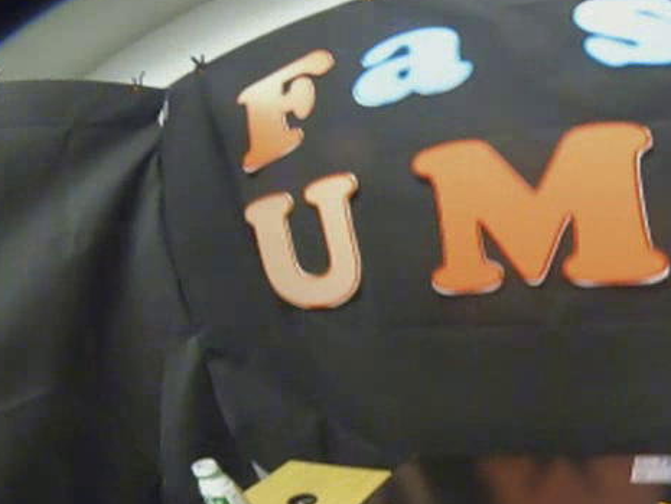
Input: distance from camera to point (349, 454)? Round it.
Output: Around 101 cm.
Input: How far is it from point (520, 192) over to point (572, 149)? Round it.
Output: Somewhere around 11 cm.
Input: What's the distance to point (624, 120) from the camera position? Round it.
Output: About 58 cm from the camera.
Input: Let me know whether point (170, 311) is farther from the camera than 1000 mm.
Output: Yep
